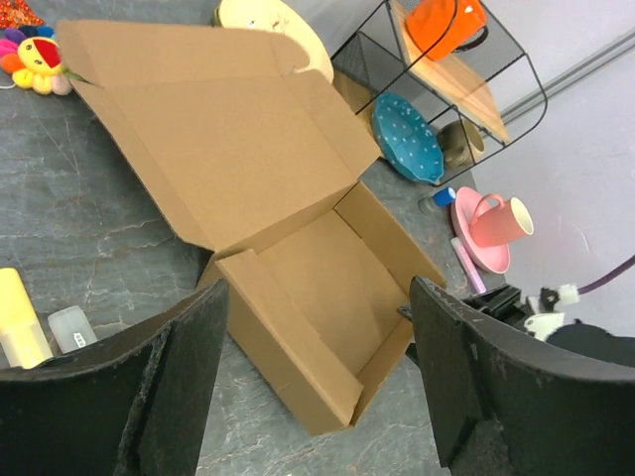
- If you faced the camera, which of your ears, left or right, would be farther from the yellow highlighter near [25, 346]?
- left
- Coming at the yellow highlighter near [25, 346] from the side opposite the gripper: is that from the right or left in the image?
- left
